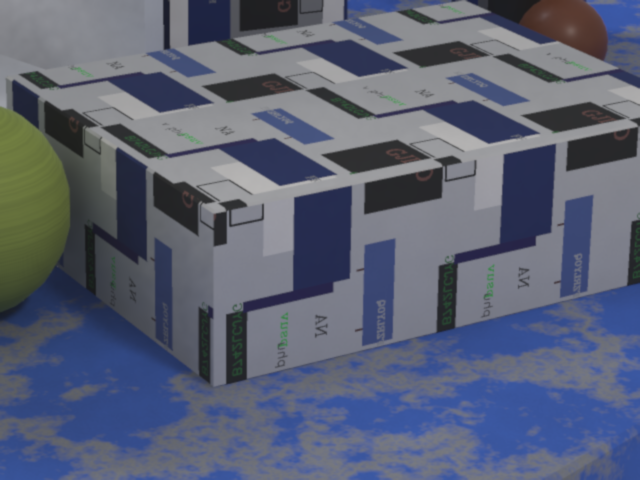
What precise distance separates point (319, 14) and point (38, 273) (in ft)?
0.874

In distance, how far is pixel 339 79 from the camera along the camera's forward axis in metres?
0.863

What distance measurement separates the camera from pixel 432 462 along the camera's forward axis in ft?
2.363

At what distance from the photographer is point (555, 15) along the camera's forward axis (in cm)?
102.6

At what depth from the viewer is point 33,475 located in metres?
0.709

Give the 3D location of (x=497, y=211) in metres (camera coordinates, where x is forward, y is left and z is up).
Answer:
(0.802, -0.059, 0.009)

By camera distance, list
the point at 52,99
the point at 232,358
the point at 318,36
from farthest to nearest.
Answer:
the point at 318,36 → the point at 52,99 → the point at 232,358

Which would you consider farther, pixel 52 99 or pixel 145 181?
pixel 52 99

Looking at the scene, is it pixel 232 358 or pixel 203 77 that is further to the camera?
pixel 203 77

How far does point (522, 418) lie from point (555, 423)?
0.010 metres

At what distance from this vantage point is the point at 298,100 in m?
0.840

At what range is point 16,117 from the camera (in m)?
0.800

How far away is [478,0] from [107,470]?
425 millimetres

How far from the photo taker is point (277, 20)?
1.012m

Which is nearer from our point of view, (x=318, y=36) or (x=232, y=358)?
(x=232, y=358)

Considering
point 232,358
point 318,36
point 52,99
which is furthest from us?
point 318,36

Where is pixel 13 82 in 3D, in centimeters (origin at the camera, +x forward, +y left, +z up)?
(85.6, 10.9, 5.6)

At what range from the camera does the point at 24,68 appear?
1.029 meters

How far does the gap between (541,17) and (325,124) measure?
237 mm

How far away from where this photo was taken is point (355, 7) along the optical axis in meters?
1.156

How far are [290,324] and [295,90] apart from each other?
11.2 cm

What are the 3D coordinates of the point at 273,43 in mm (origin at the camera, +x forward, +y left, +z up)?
(901, 17, 73)

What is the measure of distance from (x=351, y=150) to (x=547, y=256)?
80 mm
